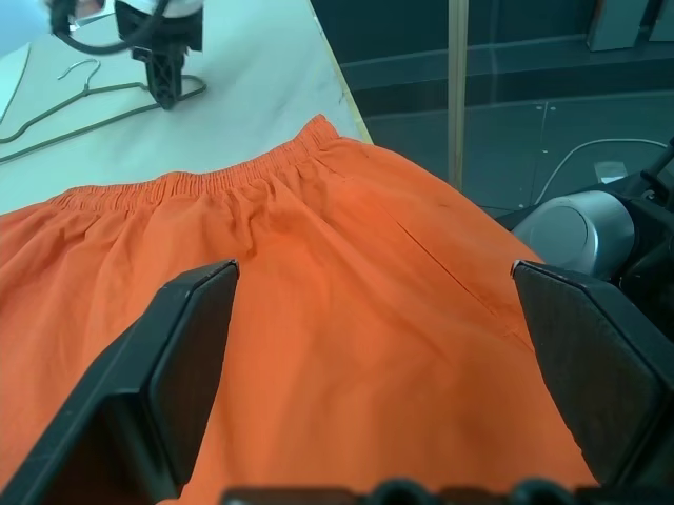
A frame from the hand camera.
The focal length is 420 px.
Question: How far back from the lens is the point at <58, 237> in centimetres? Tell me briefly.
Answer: About 28.8cm.

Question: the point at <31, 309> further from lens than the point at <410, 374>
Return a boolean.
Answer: True

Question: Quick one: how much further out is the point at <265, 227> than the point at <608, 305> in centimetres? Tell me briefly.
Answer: Estimated 19.9cm.

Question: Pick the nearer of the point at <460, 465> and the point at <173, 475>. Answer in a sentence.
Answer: I'd say the point at <173, 475>.

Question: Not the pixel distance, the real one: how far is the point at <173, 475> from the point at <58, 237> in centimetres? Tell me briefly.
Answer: Somewhere around 28.0cm.

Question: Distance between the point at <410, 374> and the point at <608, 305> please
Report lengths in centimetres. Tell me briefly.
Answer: ~13.3cm

